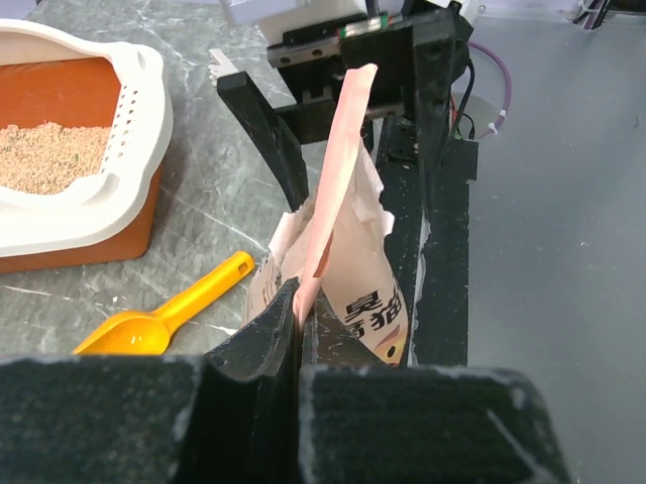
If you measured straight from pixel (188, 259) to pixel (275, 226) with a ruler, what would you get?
10.7 centimetres
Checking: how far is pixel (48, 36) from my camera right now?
43.6 centimetres
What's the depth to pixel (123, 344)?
37.9 centimetres
